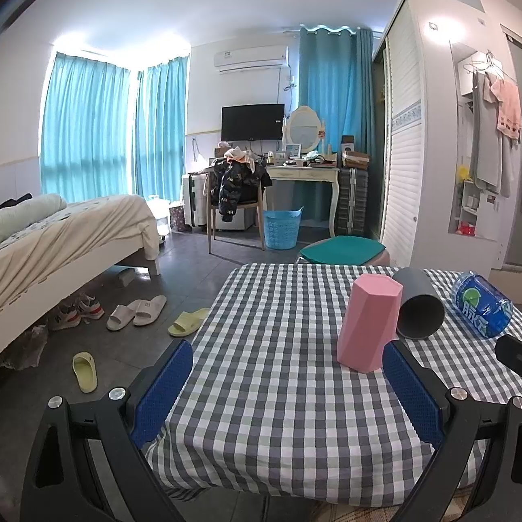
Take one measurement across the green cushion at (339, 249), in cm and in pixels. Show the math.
Actual span ~ 24.8 cm
Edge pixels: (303, 248), (381, 251)
Span in the image = sqrt((381 - 303)**2 + (251 - 248)**2) = 78 px
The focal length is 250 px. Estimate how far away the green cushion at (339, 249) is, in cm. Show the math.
Distance from the camera = focal length * actual span / span in the image = 250 * 24.8 / 78 = 79.5 cm
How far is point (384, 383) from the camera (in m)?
0.235
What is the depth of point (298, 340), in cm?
30.2
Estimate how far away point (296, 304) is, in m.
0.379
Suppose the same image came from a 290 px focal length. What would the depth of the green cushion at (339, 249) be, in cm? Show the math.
Distance from the camera = focal length * actual span / span in the image = 290 * 24.8 / 78 = 92.2 cm
